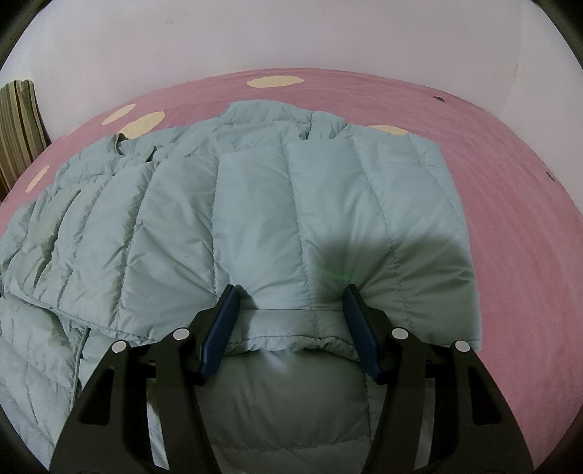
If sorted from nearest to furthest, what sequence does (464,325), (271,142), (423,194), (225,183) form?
(464,325), (423,194), (225,183), (271,142)

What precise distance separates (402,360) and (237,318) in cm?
7.3

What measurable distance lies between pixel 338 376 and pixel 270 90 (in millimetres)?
407

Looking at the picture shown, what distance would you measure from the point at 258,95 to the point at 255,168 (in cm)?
24.4

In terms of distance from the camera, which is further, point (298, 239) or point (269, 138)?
point (269, 138)

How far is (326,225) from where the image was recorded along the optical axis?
0.402ft

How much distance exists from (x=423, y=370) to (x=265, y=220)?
0.10m

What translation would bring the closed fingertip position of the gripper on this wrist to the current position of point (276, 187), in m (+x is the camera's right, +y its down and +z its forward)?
(-0.011, -0.068, 0.013)

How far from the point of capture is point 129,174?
15.6 centimetres

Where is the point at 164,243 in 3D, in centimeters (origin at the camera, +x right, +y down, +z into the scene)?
(-7.2, 0.3, 11.4)

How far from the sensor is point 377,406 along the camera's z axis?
0.07 m

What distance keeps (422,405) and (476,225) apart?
0.570ft

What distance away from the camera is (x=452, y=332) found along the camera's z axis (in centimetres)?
8.4

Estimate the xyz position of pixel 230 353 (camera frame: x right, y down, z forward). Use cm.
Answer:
(-2.7, 5.1, 8.8)

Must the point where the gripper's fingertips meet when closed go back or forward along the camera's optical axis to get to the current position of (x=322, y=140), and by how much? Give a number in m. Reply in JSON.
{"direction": "forward", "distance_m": 0.040}

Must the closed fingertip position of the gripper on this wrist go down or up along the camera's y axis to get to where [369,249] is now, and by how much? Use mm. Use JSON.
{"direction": "up", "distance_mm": 30}

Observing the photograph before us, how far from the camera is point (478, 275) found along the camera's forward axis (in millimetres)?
119

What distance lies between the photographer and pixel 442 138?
0.800 feet

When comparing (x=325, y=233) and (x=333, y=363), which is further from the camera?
(x=325, y=233)

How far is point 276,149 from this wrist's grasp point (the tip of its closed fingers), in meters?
0.11

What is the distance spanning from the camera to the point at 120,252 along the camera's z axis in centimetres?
10.6

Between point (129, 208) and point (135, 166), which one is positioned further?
point (135, 166)

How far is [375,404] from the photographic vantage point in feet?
0.25

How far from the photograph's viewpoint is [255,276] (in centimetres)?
10.8

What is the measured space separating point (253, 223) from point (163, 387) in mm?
95

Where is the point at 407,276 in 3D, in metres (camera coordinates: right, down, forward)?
(0.059, 0.020, 0.103)

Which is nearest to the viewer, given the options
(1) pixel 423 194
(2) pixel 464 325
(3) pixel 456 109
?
(2) pixel 464 325
